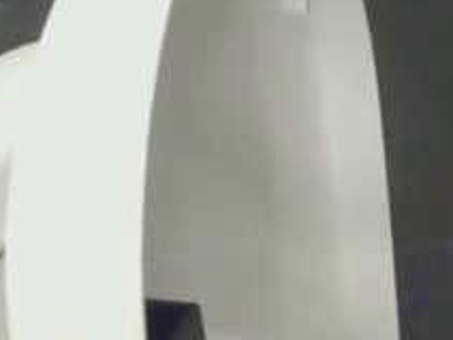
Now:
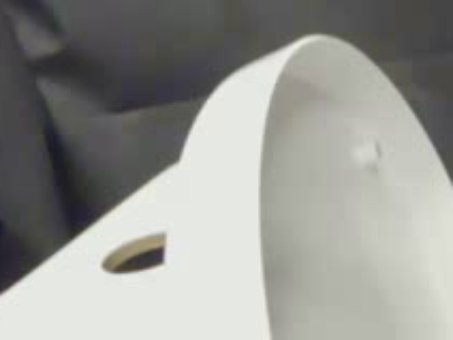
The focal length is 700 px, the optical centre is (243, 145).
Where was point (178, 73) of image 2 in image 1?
out of view
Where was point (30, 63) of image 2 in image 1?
out of view
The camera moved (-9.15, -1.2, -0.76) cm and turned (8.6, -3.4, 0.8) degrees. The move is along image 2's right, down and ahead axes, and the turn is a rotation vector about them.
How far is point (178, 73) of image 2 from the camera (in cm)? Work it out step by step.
Match in image 1: out of view, so can't triangulate
Depth ≈ 61.3 cm
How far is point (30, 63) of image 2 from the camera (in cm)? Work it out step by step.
Match in image 1: out of view, so can't triangulate
Depth ≈ 57.9 cm
